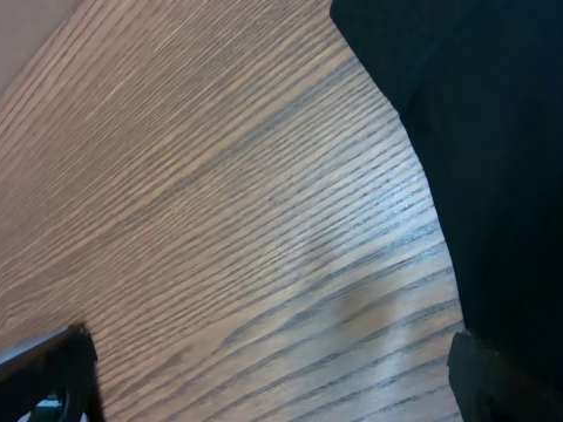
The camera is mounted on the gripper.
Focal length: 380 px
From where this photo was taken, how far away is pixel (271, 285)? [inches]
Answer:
7.7
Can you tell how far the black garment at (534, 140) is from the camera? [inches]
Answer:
5.7
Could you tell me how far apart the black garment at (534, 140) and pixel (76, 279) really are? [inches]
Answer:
10.8
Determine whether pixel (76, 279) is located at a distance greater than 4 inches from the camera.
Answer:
Yes.
